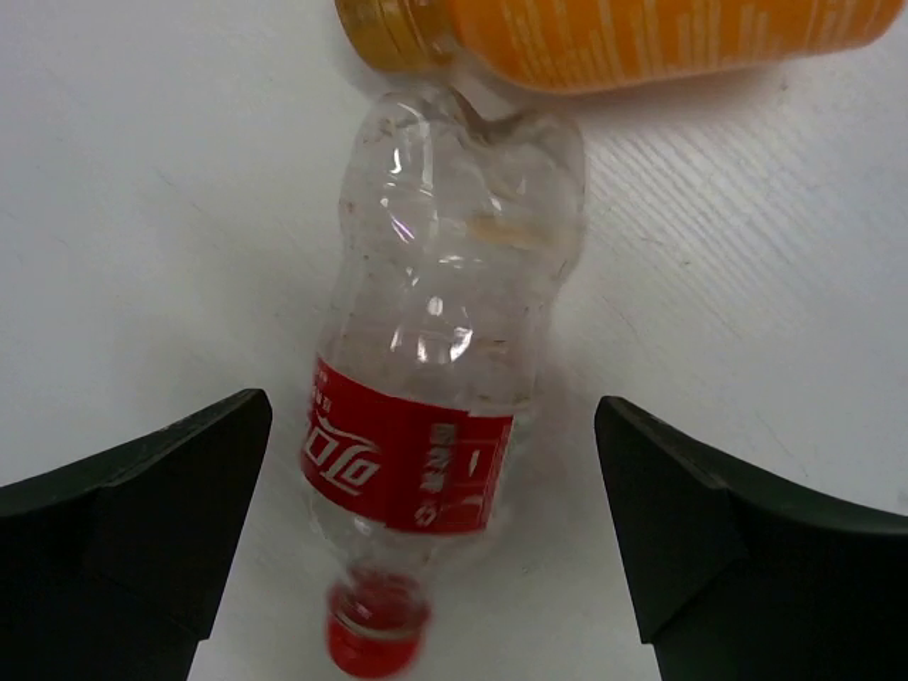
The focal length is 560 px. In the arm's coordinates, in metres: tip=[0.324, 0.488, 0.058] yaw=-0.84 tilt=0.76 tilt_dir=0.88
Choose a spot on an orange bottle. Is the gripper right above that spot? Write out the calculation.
Orange bottle: pixel (639, 34)
Where the gripper would land: (430, 410)
Offset right in the picture ≈ 0.046 m
Offset up in the picture ≈ 0.086 m
Picture right, in the arm's axes = (cos(yaw), sin(yaw)) = (cos(-0.84), sin(-0.84)) = (0.667, -0.745)
Picture up, in the arm's axes = (-sin(yaw), cos(yaw)) = (0.745, 0.667)
Move = offset right * picture right + offset up * picture up = 0.046 * (0.667, -0.745) + 0.086 * (0.745, 0.667) = (0.095, 0.023) m
Target = tip + move = (0.324, 0.488) + (0.095, 0.023) = (0.419, 0.511) m
Length of the move = sqrt(0.095^2 + 0.023^2) = 0.098 m
Lined up (within 0.02 m)? 0.098 >= 0.02, so no
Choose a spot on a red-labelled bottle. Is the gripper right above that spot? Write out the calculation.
Red-labelled bottle: pixel (433, 356)
Where the gripper would land: (430, 410)
Offset right in the picture ≈ 0.000 m
Offset up in the picture ≈ 0.015 m
Picture right, in the arm's axes = (cos(yaw), sin(yaw)) = (cos(-0.84), sin(-0.84)) = (0.667, -0.745)
Picture up, in the arm's axes = (-sin(yaw), cos(yaw)) = (0.745, 0.667)
Move = offset right * picture right + offset up * picture up = 0.000 * (0.667, -0.745) + 0.015 * (0.745, 0.667) = (0.011, 0.010) m
Target = tip + move = (0.324, 0.488) + (0.011, 0.010) = (0.335, 0.498) m
Length of the move = sqrt(0.011^2 + 0.010^2) = 0.015 m
Lined up (within 0.02 m)? 0.015 < 0.02, so yes
